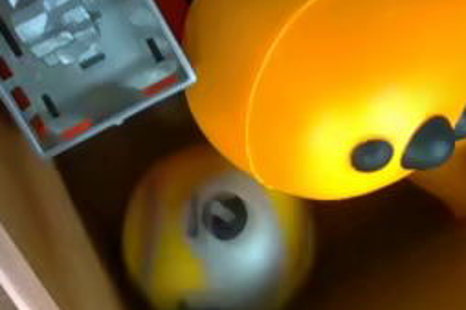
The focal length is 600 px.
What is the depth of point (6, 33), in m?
0.124
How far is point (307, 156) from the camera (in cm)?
12.8
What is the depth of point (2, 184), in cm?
12.7
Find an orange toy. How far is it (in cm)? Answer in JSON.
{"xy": [380, 59], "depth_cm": 12.2}
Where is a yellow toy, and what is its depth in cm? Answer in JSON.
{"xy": [217, 239], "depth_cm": 16.5}
